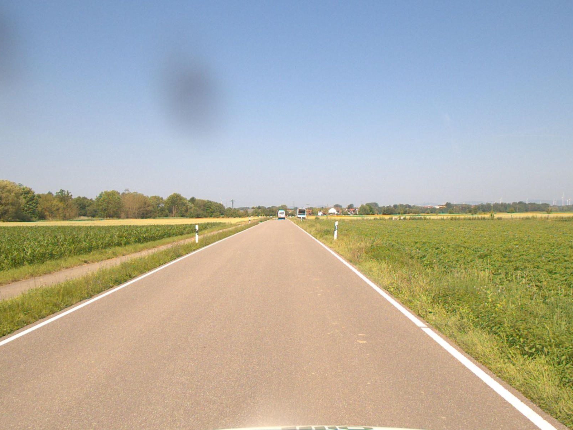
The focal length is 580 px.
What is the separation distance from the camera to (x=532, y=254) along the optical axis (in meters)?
18.5

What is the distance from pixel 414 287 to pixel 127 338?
209 inches

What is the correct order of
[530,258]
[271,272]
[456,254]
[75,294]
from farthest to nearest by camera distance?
1. [456,254]
2. [530,258]
3. [271,272]
4. [75,294]

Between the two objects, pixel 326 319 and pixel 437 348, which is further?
pixel 326 319

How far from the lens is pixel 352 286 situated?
12126 mm

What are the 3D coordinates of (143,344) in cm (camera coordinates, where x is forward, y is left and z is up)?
(697, 171, -147)

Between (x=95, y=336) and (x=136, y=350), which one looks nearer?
(x=136, y=350)

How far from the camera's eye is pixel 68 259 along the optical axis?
22489 mm

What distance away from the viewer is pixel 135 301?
34.7ft

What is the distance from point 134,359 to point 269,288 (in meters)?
5.35

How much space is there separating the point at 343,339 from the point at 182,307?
358cm

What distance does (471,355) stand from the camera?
20.6ft

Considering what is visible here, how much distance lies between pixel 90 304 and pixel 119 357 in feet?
14.4

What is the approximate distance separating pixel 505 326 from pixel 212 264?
11725mm

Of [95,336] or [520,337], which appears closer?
[520,337]

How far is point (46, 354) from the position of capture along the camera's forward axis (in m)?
6.63

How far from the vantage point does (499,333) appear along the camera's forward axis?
6.79 m

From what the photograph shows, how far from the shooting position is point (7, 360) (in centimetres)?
637

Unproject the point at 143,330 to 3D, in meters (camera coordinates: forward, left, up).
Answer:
(7.85, 1.93, -1.48)

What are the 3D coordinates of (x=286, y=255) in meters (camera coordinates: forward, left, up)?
(20.23, -0.01, -1.34)

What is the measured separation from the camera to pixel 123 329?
7.98m

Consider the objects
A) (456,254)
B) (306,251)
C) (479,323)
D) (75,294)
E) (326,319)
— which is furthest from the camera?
(306,251)

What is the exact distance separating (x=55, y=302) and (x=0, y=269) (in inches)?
400
